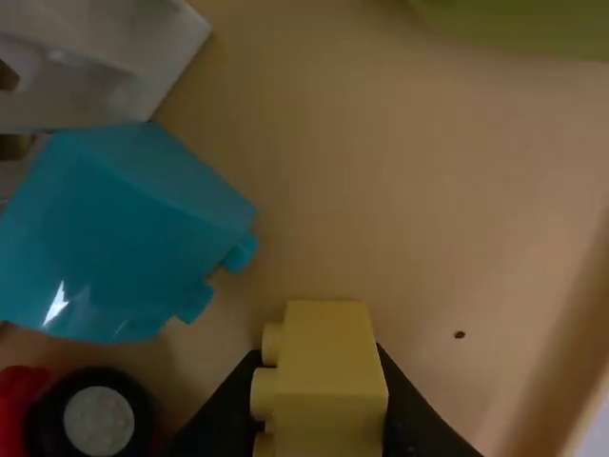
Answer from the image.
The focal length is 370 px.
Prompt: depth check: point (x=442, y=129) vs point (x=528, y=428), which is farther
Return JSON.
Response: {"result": "point (x=528, y=428)"}

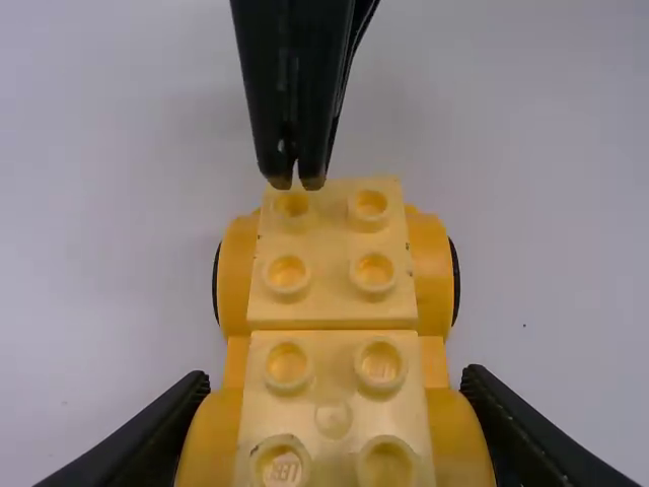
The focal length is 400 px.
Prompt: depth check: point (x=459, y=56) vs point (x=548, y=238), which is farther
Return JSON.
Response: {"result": "point (x=459, y=56)"}

